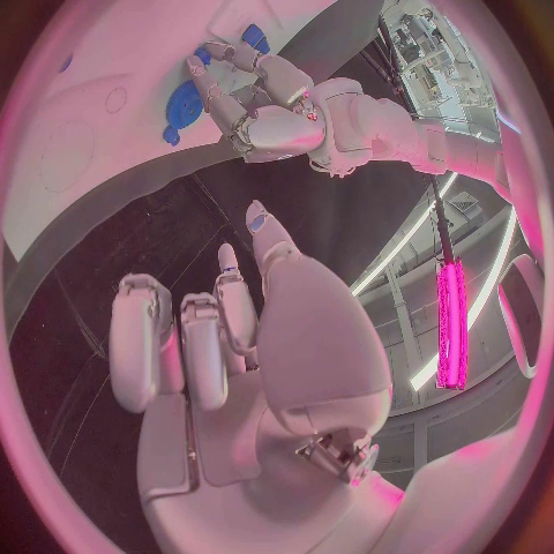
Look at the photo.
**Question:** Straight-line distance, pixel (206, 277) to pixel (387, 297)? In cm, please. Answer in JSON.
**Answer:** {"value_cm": 284.2}

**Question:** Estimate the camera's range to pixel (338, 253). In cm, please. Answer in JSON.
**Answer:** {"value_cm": 109.5}

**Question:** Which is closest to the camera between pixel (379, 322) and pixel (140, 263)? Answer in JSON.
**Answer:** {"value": "pixel (140, 263)"}

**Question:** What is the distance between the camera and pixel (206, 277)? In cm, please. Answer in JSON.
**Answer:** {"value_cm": 77.7}

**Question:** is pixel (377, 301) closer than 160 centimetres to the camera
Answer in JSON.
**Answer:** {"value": false}

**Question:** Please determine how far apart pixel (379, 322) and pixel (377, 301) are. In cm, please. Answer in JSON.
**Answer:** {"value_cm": 32.3}

